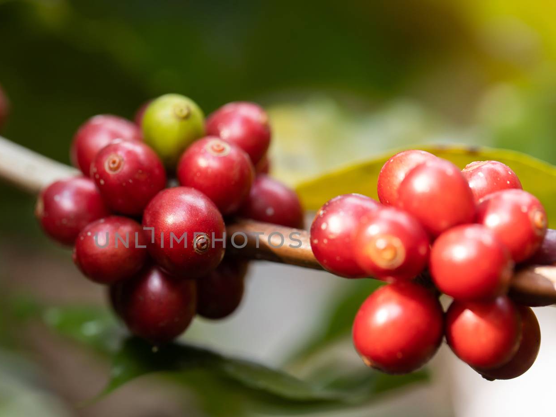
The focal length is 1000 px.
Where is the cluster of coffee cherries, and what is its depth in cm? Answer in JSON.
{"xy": [163, 217], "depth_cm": 16.0}
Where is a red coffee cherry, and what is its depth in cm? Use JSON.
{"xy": [399, 328], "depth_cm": 14.5}
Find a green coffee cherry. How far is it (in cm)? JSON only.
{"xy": [171, 126], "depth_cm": 17.5}
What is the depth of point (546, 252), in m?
0.149
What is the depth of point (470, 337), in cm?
14.4
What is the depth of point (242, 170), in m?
0.169
